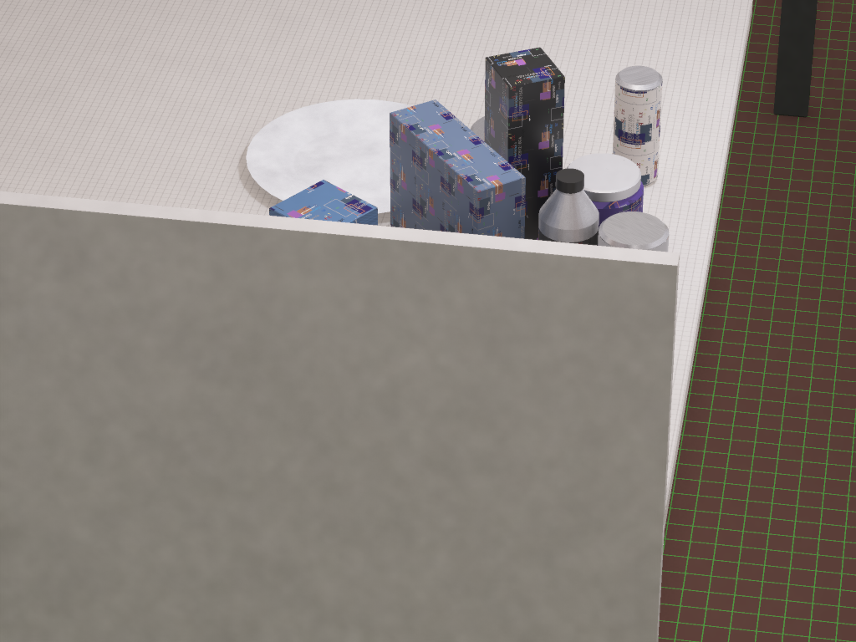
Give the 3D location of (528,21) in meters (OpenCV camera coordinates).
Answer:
(0.127, -0.377, 3.673)

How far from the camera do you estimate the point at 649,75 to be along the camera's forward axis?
3288 mm

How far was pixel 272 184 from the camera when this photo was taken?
3.329 m

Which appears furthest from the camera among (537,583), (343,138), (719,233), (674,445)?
(719,233)

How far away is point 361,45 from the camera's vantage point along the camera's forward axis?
362.2cm

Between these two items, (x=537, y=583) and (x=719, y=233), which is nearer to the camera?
(x=537, y=583)

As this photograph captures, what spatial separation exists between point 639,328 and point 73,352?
0.521m

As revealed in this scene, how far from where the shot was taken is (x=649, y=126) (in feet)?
10.823

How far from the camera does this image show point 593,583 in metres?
2.711

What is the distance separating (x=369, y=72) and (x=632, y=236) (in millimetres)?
623

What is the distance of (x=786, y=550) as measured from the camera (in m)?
3.790

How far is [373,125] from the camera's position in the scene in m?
3.448

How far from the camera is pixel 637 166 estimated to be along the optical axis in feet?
10.447

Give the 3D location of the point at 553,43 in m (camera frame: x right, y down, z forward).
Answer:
(0.156, -0.344, 3.625)

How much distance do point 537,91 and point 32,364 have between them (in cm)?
72.5

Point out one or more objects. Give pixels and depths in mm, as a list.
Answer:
- box (527,122): 3157 mm

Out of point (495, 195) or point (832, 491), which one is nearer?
point (495, 195)

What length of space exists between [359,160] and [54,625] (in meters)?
0.774
